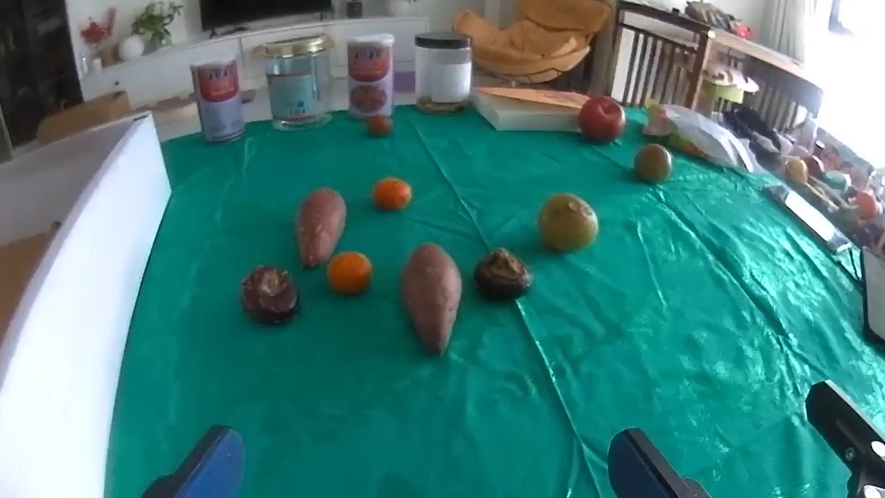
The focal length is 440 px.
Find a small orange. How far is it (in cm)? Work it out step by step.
Pixel: (348, 272)
Endpoints: (327, 273), (372, 273)
Apparent size = 372 - 327 = 45 px
Real size ≈ 3.1 cm
Depth = focal length · real size / apparent size = 440 · 3.1 / 45 = 30.3 cm
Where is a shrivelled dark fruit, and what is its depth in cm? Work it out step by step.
Pixel: (502, 274)
Endpoints: (482, 258), (520, 296)
Apparent size = √((520 - 482)² + (296 - 258)²) = 54 px
Real size ≈ 3.8 cm
Depth = focal length · real size / apparent size = 440 · 3.8 / 54 = 31.0 cm
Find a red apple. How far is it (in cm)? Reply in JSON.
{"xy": [601, 117], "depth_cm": 51.7}
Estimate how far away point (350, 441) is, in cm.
22.6
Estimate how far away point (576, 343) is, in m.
0.281
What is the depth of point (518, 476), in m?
0.213
